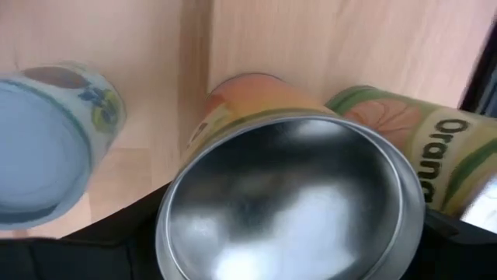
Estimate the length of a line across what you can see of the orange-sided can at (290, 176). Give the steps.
Actual span ≈ 6.4 cm
Opposite edges: (176, 176), (415, 176)
Apparent span = 415 − 176 = 239 px
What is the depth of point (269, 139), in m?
0.07
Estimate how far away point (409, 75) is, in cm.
17.5
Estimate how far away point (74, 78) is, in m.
0.13
